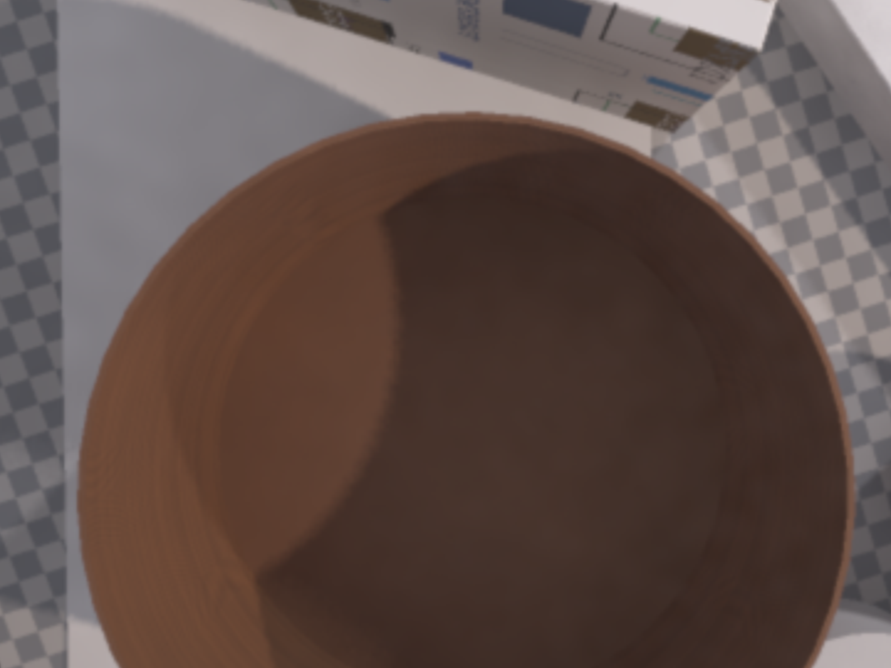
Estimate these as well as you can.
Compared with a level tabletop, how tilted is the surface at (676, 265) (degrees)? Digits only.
84
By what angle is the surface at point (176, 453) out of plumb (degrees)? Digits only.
6
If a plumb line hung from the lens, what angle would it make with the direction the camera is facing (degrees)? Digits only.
2
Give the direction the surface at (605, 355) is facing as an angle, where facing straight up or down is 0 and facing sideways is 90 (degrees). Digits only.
0
